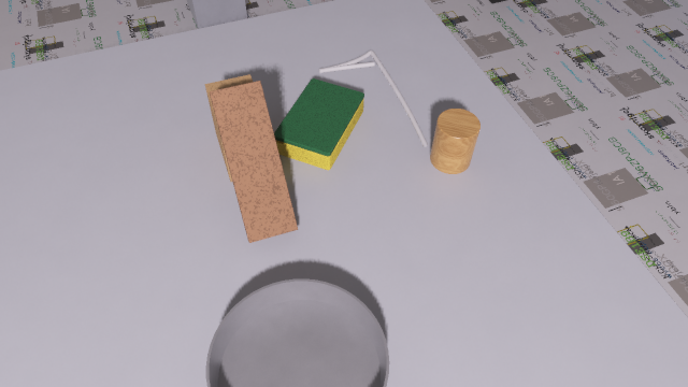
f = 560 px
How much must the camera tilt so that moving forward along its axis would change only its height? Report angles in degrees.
38 degrees.

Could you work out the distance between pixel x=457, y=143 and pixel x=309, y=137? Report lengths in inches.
6.2 in.

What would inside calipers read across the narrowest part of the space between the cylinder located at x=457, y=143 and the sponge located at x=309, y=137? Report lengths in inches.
3.7 in.

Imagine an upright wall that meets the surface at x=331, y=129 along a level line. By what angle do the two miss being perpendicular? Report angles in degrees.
0 degrees.

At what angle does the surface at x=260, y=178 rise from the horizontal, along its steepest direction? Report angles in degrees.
43 degrees.

